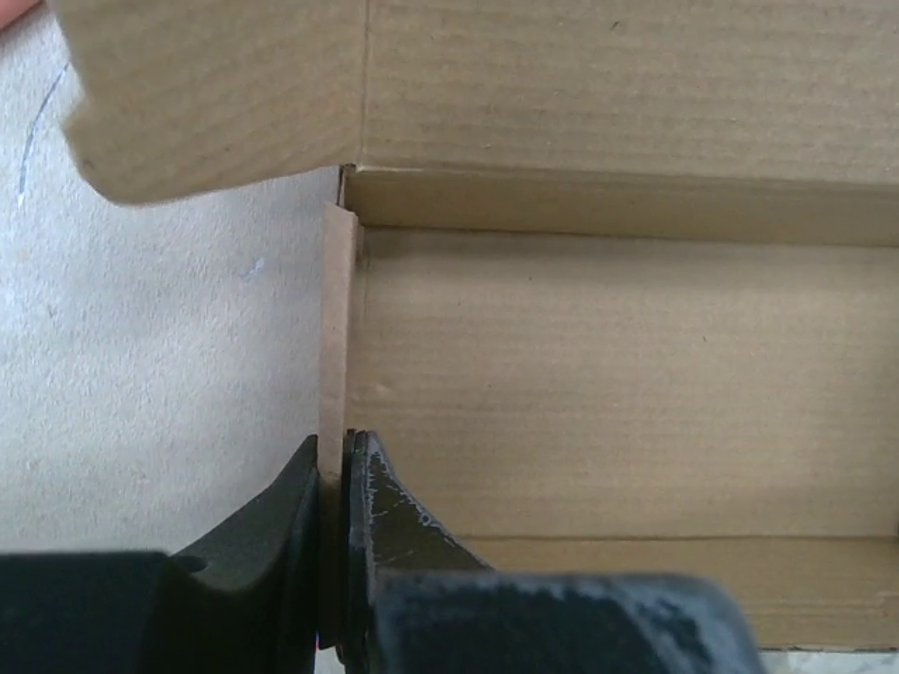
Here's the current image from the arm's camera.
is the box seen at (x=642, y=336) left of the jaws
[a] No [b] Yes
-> a
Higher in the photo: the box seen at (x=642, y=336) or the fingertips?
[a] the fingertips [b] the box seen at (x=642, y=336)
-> b
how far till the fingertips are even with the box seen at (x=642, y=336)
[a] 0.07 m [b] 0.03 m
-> b
